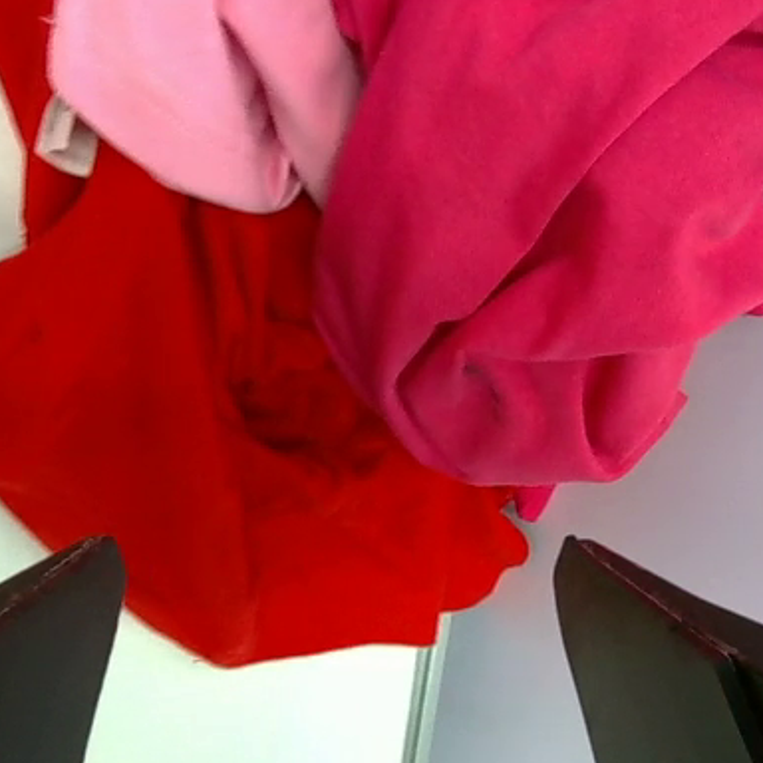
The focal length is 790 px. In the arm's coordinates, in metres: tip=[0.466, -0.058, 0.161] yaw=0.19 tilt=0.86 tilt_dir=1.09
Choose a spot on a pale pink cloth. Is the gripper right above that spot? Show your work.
Pale pink cloth: pixel (217, 76)
Spot straight below the gripper: (124, 449)
Error right in the picture ≈ 0.015 m
Error up in the picture ≈ 0.100 m
Picture right, in the arm's axes = (cos(yaw), sin(yaw)) = (cos(0.19), sin(0.19)) = (0.982, 0.189)
Picture up, in the arm's axes = (-sin(yaw), cos(yaw)) = (-0.189, 0.982)
Move = error right × picture right + error up × picture up = 0.015 × (0.982, 0.189) + 0.100 × (-0.189, 0.982) = (-0.004, 0.101) m
New position = tip + move = (0.466, -0.058) + (-0.004, 0.101) = (0.462, 0.043) m
Length of the move = √((-0.004)² + 0.101²) = 0.101 m
Lined up (within 0.02 m)? 0.101 ≥ 0.02, so no
